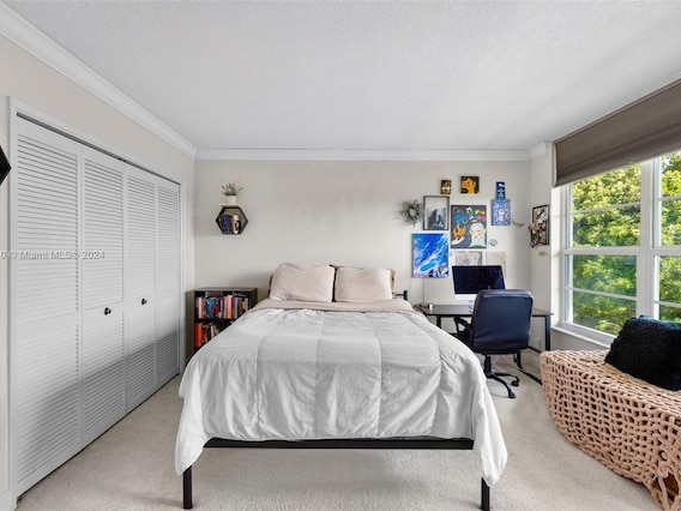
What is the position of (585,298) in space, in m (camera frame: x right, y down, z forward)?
(2.37, 0.41, 3.25)

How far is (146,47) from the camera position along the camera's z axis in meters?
1.83

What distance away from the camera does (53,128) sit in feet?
6.21

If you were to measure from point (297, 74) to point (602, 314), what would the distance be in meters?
3.27

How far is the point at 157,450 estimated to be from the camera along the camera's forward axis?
212 cm

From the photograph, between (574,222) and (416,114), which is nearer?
(416,114)

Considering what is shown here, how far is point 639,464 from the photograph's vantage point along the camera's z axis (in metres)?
1.81

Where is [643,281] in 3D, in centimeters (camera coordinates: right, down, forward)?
(236, 20, 263)

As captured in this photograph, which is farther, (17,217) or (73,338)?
(73,338)

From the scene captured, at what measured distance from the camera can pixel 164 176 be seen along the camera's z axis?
3.12 m

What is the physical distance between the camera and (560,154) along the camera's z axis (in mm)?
3372

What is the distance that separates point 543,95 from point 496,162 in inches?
55.4

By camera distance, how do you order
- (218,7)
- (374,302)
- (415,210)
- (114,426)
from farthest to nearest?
(415,210) > (374,302) > (114,426) > (218,7)

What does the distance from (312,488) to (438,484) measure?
70cm

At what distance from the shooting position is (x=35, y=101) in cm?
175

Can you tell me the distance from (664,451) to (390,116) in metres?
2.69

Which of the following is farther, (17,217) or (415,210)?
(415,210)

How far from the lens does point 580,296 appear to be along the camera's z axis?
10.9 feet

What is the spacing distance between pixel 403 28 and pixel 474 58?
0.53 meters

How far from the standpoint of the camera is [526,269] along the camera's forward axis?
3.83 m

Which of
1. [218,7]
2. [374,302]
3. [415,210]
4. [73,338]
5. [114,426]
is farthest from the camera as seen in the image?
[415,210]

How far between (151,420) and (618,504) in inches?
117

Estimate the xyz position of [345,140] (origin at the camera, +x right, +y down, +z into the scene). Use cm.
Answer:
(5, -118, 342)
